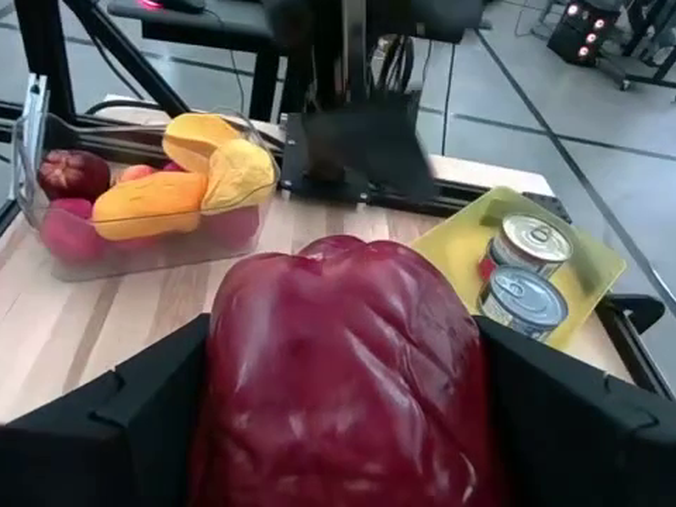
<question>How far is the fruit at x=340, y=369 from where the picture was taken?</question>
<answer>Roughly 7.6 centimetres.</answer>
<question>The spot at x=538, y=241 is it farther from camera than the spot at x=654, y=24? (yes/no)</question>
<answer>No.</answer>
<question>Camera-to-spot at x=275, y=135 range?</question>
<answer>Roughly 74.3 centimetres.</answer>
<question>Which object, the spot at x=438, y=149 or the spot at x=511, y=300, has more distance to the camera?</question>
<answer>The spot at x=438, y=149.</answer>
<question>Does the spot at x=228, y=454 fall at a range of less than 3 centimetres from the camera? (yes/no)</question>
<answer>No.</answer>
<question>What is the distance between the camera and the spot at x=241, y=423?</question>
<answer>Roughly 7.3 centimetres.</answer>
